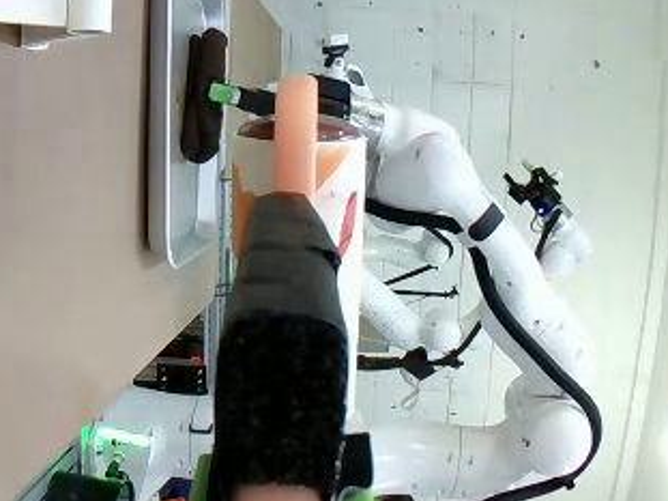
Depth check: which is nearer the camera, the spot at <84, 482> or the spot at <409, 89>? The spot at <84, 482>
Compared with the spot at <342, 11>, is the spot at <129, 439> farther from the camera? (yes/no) No
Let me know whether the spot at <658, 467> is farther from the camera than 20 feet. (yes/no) No
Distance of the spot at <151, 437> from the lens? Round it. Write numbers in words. Four feet
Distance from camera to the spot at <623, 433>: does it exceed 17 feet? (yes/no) No
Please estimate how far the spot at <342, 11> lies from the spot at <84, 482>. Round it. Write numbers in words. Eleven feet
